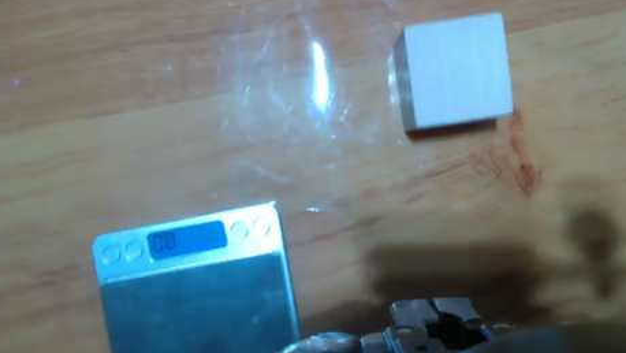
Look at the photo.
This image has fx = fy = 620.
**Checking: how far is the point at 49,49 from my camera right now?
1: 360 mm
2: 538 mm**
1

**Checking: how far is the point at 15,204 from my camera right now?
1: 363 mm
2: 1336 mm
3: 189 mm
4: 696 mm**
1

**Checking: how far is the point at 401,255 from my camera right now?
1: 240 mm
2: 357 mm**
2

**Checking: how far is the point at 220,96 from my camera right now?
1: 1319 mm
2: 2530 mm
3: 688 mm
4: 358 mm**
4

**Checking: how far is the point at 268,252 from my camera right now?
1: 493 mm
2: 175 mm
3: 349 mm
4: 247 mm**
3

